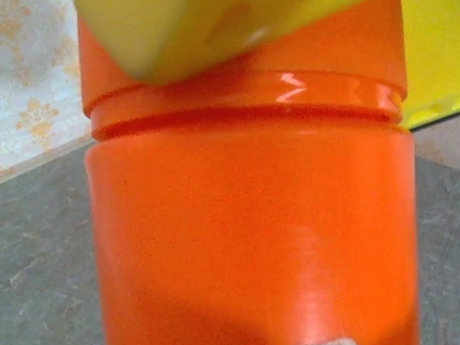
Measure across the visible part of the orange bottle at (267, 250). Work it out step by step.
Actual span ≈ 4.4 cm
Endpoints: (98, 266), (415, 237)
Apparent span = √((415 - 98)² + (266 - 237)²) = 318 px
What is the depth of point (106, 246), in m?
0.055
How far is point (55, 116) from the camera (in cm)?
57.0
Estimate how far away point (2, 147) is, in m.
0.524
